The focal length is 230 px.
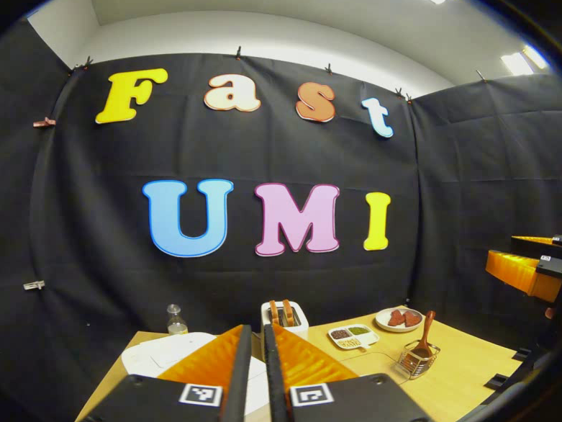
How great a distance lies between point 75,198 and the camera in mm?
594

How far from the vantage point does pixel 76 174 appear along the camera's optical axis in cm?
59.8

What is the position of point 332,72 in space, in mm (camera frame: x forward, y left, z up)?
(1000, -300, 834)

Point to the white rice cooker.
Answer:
(155, 351)

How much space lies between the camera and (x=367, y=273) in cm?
94.2

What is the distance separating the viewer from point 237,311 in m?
0.791

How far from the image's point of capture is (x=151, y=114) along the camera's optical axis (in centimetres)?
72.5

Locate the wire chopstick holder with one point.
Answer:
(414,363)

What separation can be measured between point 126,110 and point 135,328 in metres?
0.982

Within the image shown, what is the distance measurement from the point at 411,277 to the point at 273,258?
79.6cm

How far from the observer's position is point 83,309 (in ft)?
1.821

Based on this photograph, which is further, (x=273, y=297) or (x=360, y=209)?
(x=360, y=209)

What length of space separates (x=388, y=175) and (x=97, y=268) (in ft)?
4.317

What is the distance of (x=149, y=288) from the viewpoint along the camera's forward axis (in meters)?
0.679

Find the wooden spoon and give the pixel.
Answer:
(425, 326)

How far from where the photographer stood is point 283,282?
855mm

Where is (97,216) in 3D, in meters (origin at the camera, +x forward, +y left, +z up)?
(0.628, 0.646, -0.014)

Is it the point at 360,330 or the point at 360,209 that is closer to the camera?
the point at 360,330

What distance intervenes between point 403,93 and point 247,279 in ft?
5.209
